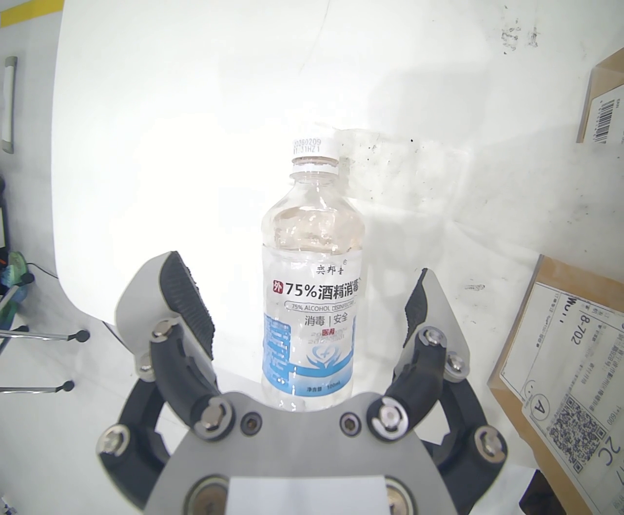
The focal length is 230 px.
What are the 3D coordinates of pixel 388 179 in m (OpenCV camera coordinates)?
(0.060, -0.057, 0.165)

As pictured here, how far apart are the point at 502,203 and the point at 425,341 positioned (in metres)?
0.129

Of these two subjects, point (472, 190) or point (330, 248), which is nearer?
point (330, 248)

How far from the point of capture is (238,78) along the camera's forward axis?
0.568 ft

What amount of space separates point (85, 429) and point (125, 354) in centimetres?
87.7

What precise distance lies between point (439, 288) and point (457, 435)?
0.210 ft

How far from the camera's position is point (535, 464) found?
7.04 inches

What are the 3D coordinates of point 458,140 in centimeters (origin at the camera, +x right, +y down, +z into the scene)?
(10.3, -8.0, 14.9)

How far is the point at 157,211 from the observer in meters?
0.216

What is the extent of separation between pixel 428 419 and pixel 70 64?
48.4 centimetres

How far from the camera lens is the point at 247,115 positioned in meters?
0.178

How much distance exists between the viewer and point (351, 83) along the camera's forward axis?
0.157 meters

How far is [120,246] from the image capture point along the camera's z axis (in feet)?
0.773

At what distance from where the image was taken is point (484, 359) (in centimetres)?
17.5

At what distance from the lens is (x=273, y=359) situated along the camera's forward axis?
14.6 cm

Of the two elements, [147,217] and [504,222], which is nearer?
[504,222]

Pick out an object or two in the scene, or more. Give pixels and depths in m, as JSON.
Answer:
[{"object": "bottle", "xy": [312, 287], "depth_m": 0.129}]
